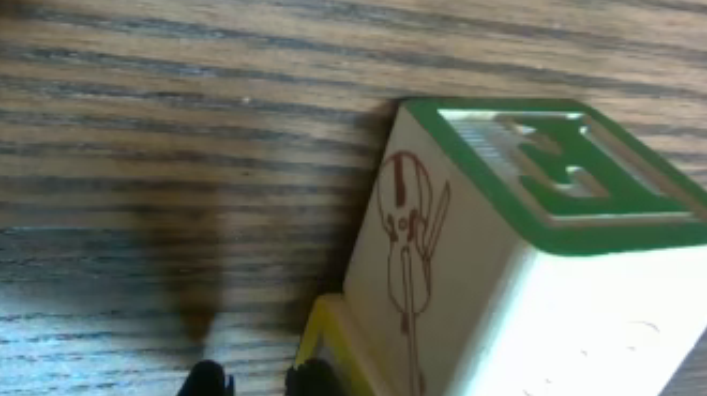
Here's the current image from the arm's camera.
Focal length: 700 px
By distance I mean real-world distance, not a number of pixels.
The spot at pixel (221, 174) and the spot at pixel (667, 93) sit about 65 millimetres from each other.
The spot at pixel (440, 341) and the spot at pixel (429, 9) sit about 37 millimetres from each other.
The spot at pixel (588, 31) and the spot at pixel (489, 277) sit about 39 millimetres from each other.
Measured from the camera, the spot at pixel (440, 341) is 78 millimetres away.
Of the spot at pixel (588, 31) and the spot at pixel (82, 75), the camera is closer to the spot at pixel (82, 75).
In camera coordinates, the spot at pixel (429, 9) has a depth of 80 millimetres.
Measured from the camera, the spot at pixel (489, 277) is 70 millimetres away.
